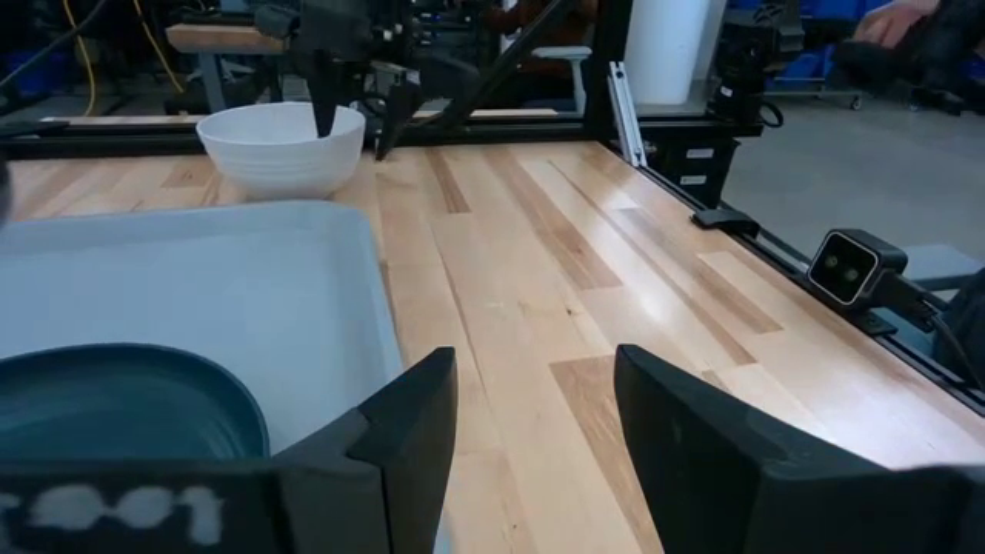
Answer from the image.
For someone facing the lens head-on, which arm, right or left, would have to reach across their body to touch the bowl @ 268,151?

Left.

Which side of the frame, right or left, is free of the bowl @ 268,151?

Right.

